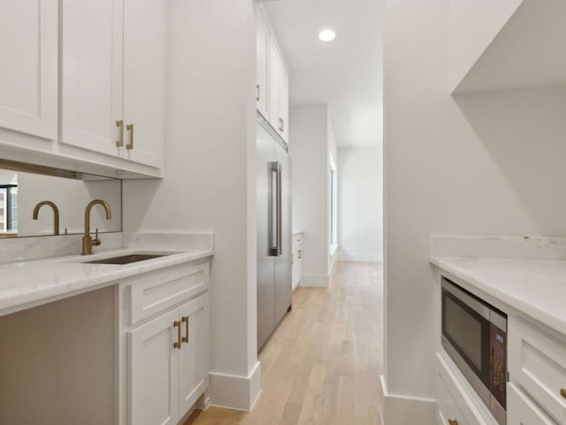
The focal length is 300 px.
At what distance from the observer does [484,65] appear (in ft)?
4.08

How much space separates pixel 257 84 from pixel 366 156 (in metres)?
5.82

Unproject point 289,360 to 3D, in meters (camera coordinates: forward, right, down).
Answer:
(2.26, 0.05, 1.13)

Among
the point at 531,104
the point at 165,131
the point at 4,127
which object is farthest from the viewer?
the point at 165,131

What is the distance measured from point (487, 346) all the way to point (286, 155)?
98.2 inches

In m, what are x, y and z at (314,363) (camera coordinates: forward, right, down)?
(2.21, 0.24, 1.13)

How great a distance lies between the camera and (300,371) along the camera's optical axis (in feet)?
6.87

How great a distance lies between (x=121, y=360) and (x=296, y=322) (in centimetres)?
220

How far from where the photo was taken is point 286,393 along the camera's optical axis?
72.0 inches

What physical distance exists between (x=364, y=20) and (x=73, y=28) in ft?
7.99

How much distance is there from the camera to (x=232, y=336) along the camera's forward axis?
1.69 m

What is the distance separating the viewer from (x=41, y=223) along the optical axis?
1.50m

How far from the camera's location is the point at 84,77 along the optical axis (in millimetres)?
1298

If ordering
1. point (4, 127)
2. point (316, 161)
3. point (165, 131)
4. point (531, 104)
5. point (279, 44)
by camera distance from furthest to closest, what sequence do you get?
point (316, 161)
point (279, 44)
point (165, 131)
point (531, 104)
point (4, 127)

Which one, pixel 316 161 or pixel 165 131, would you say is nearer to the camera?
pixel 165 131

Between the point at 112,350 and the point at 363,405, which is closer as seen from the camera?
the point at 112,350

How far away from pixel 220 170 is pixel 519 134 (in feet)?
5.18

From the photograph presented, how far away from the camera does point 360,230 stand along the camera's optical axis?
7.44 m

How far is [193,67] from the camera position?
1.79 metres

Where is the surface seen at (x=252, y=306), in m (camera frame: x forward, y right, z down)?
(1.79, -0.19, 0.56)

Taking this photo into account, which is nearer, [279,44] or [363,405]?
[363,405]

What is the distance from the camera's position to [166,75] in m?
1.83

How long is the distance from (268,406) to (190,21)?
2311mm
